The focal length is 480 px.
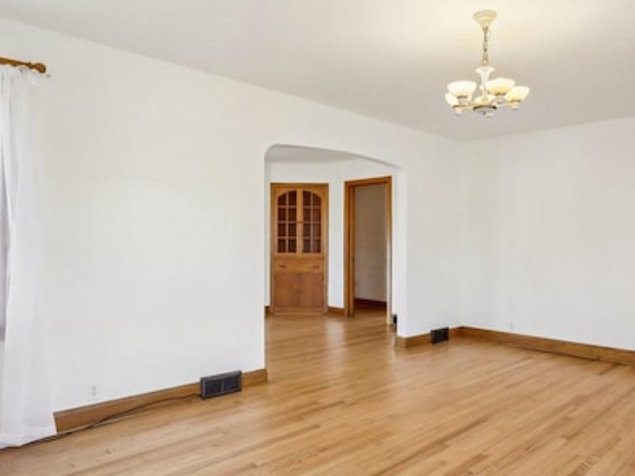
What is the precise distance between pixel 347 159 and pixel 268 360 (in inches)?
162

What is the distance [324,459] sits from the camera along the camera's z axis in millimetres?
2963

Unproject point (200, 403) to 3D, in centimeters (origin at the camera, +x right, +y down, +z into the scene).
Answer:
(-95, 136, 401)

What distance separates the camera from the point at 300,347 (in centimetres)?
607

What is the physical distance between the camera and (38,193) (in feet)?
11.1

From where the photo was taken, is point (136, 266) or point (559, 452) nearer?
point (559, 452)

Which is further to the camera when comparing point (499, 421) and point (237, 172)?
point (237, 172)

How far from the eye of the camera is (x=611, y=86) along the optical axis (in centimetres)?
422

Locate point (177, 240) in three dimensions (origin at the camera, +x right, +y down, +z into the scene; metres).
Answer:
(-1.14, 0.03, 4.10)

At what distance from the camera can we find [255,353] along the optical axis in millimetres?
4568

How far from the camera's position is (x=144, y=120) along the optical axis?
12.9 ft

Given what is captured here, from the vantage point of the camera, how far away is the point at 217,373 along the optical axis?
4.30 metres

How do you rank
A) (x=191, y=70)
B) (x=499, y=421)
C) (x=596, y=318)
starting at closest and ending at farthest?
1. (x=499, y=421)
2. (x=191, y=70)
3. (x=596, y=318)

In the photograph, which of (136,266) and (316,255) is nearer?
(136,266)

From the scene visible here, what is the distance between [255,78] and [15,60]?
5.73 feet

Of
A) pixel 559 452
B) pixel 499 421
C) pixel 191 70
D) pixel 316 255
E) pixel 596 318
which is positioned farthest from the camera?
pixel 316 255

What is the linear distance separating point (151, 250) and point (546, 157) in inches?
188

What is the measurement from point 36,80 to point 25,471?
2474 mm

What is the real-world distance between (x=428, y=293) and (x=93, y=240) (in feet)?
13.4

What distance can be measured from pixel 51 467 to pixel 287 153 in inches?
220

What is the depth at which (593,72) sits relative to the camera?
3883 millimetres

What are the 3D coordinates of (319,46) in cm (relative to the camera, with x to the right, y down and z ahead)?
(3, -139, 358)

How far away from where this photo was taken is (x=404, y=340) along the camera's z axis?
5.96m
